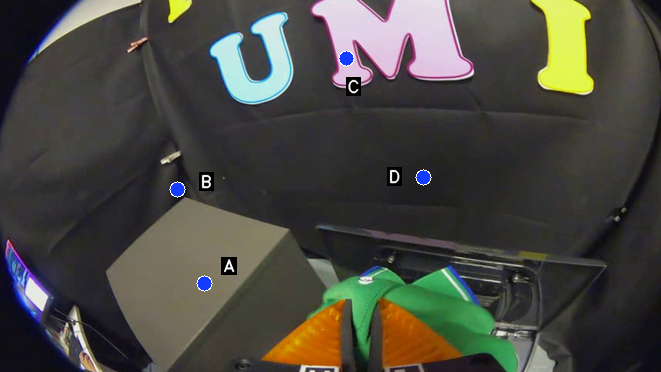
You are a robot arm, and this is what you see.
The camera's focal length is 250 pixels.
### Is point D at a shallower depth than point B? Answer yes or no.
yes

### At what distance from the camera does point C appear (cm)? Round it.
I'd estimate 60 centimetres.

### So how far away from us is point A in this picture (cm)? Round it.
29 centimetres or so.

